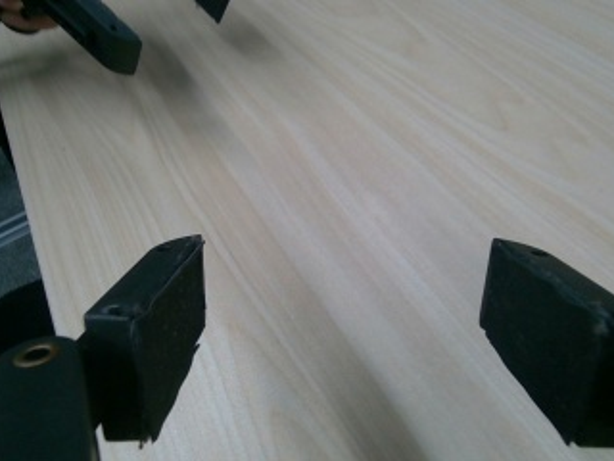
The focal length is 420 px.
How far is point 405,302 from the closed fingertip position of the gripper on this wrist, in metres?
0.072

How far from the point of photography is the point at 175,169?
23.1 cm

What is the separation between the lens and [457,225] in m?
0.188

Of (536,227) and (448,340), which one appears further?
(536,227)

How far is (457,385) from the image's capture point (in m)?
0.152

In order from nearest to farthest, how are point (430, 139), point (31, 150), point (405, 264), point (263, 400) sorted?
point (263, 400), point (405, 264), point (430, 139), point (31, 150)

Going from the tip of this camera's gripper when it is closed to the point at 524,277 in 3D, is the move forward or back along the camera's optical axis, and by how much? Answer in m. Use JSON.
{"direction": "back", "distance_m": 0.028}

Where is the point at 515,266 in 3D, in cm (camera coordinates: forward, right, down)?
(8.7, 4.3, 0.7)

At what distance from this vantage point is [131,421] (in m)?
0.068

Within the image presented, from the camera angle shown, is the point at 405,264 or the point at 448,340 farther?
the point at 405,264

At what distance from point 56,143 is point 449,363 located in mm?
255

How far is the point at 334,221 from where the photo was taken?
198mm

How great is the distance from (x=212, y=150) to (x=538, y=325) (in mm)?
195

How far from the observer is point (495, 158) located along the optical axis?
205 millimetres

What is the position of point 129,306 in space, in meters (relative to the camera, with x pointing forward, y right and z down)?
(0.068, -0.029, 0.012)

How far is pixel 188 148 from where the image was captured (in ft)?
0.783

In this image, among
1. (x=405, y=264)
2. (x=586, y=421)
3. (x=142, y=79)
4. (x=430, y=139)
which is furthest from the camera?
(x=142, y=79)

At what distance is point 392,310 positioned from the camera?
0.171m

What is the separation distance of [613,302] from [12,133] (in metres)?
0.323

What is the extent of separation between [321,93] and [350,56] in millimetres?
38

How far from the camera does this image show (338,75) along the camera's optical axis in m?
0.256

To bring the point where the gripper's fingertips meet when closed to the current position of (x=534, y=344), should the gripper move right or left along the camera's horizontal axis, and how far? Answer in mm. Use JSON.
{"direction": "right", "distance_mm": 37}

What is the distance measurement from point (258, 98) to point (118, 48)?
90 mm

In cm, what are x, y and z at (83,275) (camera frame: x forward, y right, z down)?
(20.0, -10.8, 2.2)

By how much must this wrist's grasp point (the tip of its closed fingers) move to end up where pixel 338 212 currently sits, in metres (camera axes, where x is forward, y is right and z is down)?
(0.088, 0.008, -0.015)

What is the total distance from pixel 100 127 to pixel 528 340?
0.263 m

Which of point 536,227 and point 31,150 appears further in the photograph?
point 31,150
